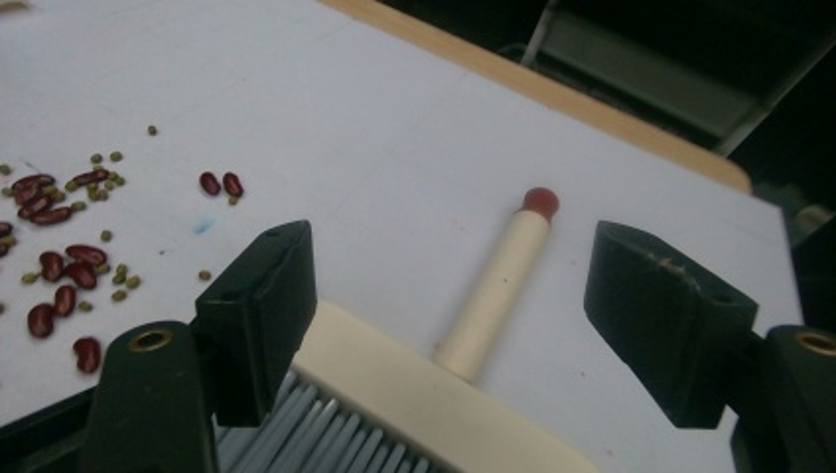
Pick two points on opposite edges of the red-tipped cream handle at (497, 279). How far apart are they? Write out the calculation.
Real span ≈ 2.3 cm
Opposite edges: (481, 270), (519, 291)
Span in the image = √((519 - 481)² + (291 - 270)²) = 43 px
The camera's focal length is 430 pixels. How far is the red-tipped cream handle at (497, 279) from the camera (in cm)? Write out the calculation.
Distance = focal length × real span / span in the image = 430 × 2.3 / 43 = 23.0 cm
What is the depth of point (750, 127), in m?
1.395
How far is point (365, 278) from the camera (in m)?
0.218
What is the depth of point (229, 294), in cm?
6.8
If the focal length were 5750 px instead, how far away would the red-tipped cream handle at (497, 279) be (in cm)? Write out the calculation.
Distance = focal length × real span / span in the image = 5750 × 2.3 / 43 = 307.6 cm
